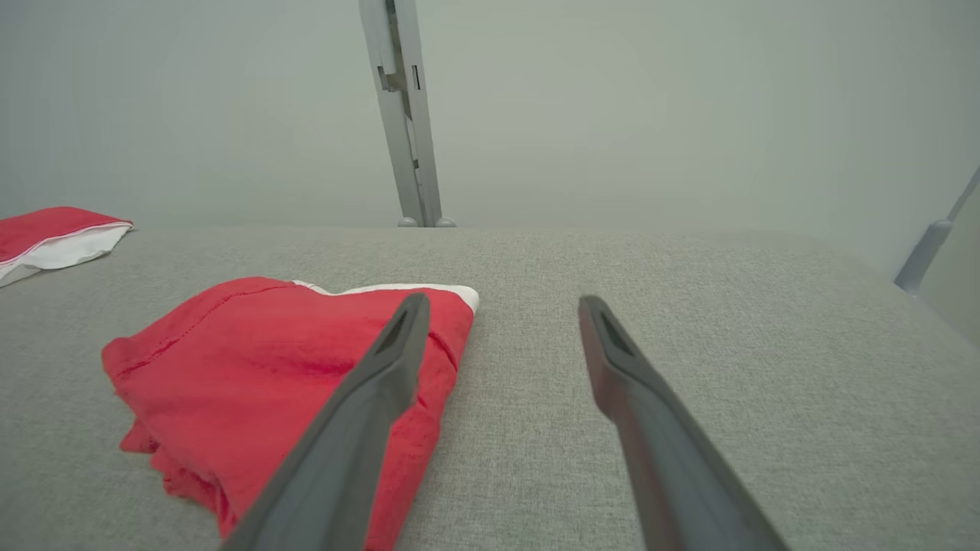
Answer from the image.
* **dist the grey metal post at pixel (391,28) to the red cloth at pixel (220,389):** 58.4 cm.
